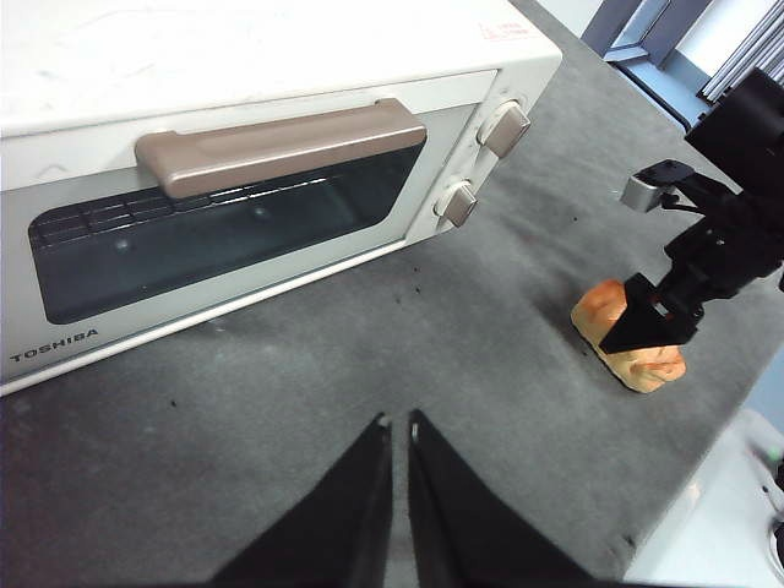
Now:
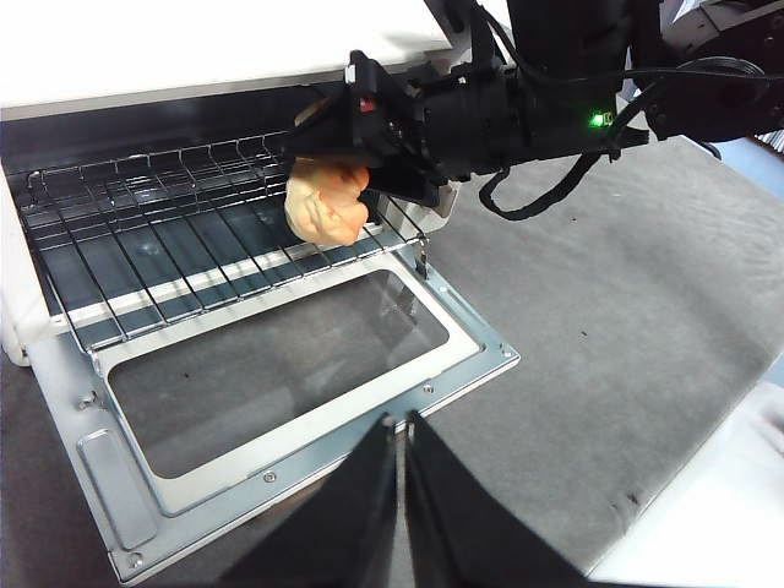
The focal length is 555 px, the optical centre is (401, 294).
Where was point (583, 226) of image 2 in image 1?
[584, 227]
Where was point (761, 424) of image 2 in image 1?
[744, 453]
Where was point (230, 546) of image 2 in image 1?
out of view
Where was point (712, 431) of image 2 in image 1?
[699, 463]
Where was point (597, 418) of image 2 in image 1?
[596, 450]
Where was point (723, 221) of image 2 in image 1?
hidden
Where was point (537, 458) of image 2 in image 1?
[540, 498]
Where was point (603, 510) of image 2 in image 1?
[602, 555]
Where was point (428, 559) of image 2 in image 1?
on the gripper
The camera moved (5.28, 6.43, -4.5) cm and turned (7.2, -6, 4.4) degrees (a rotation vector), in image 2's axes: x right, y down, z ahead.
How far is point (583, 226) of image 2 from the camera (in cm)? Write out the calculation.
Same point in image 1: (584, 227)
Lens distortion: small
Corrected for the turn = (584, 227) rotated by (-7.2, 6, -4.4) degrees = (646, 279)
Disparity in x = 646 - 583 = 63 px
Pixels from centre = 646 - 401 = 245 px
Depth = (focal length * move right - pixels from centre * move ahead) / disparity = (555 * 5.28 - 245 * (-4.5)) / 63 = (2930.4 - (-1102.5)) / 63 = 4032.9 / 63 = 64.0 cm
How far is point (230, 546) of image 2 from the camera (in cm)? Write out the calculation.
Same point in image 1: out of view, so can't triangulate
Estimated depth: about 32.3 cm
